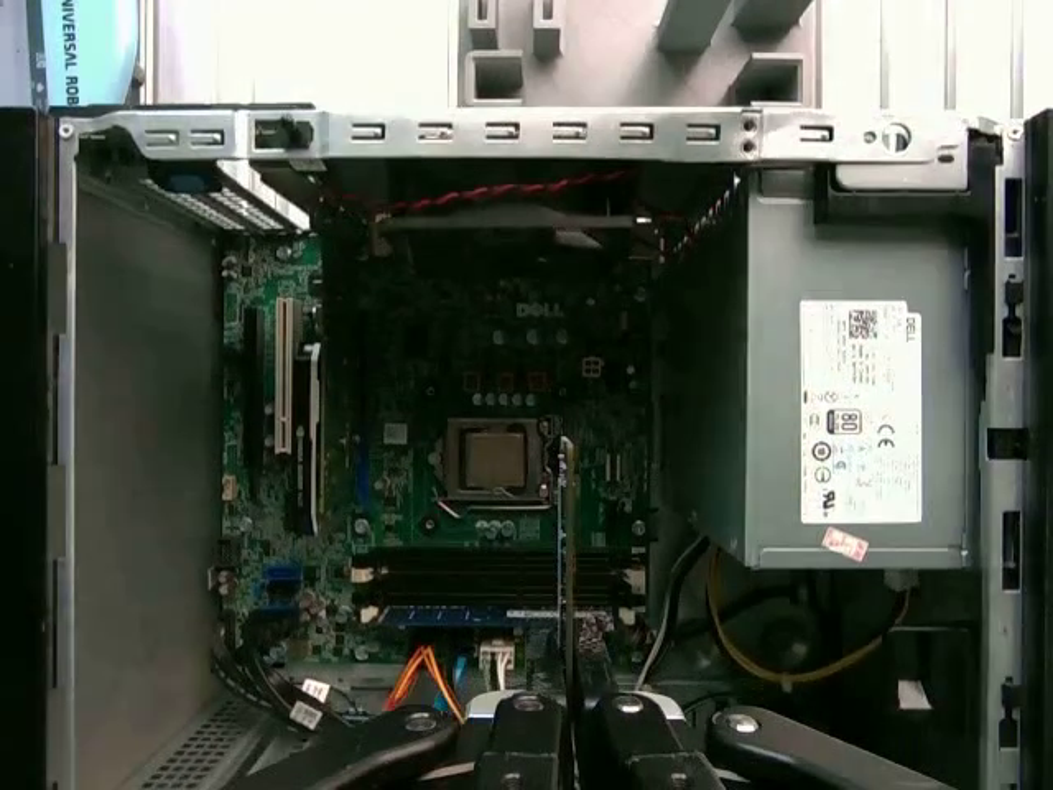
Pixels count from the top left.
Query: How far should the jaws open to grab the cpu socket (mm)?
Result: 55mm.
